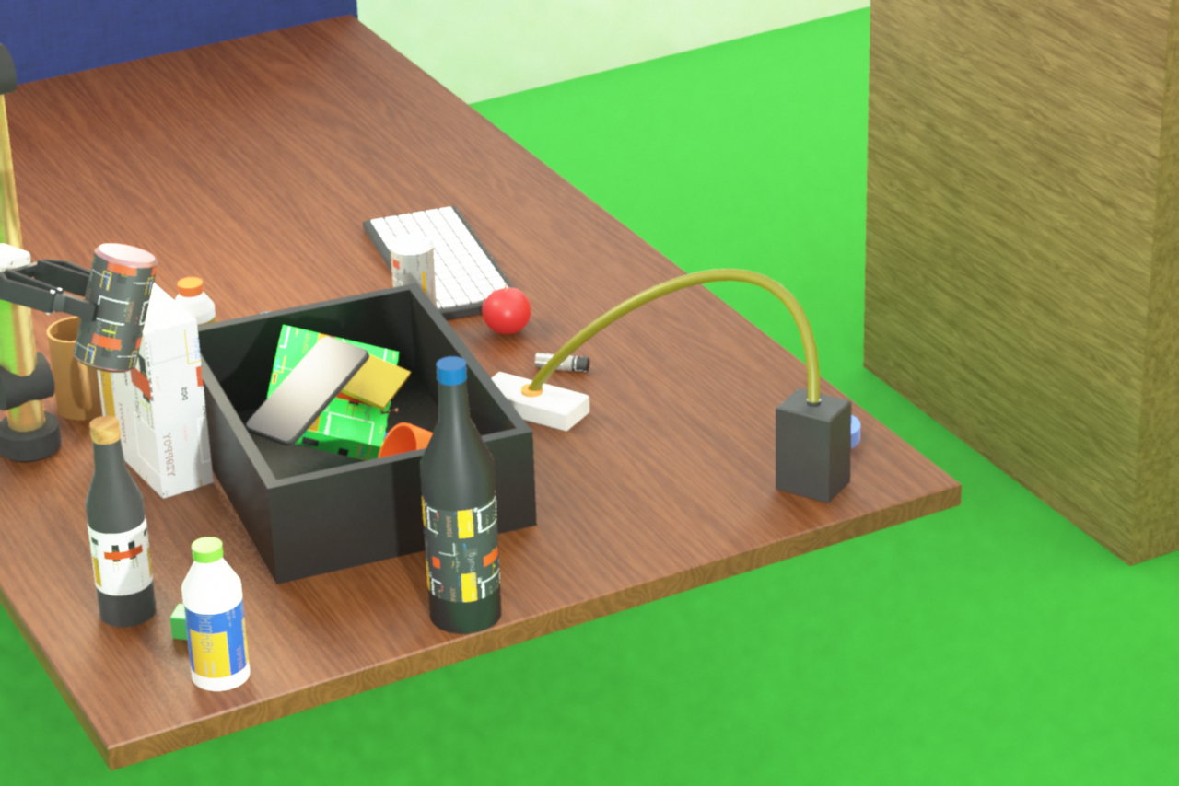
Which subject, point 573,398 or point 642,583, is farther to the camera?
point 573,398

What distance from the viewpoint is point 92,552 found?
3.03 m

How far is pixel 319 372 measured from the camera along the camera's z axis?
3.28m

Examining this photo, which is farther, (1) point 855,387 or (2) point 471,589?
(1) point 855,387

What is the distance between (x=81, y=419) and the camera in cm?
345.9

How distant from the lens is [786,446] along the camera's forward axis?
127.36 inches

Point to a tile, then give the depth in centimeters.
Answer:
[376,382], 331.9 centimeters

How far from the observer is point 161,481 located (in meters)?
3.28

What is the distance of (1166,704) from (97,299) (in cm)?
181.0

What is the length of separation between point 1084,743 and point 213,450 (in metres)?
1.39

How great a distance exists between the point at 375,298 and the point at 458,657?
593 mm

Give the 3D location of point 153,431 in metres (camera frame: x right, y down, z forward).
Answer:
(-0.490, 0.043, 3.254)

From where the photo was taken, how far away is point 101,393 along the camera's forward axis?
3.37 metres

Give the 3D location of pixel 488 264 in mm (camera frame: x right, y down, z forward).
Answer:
(-131, -167, 3763)

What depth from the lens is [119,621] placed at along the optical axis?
3.06 metres

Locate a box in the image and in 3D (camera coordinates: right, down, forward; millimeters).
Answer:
[163,402], at (-477, 11, 3239)

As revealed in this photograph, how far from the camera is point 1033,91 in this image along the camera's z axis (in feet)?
14.18

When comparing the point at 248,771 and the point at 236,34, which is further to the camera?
the point at 236,34

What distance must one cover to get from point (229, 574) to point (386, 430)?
1.747ft
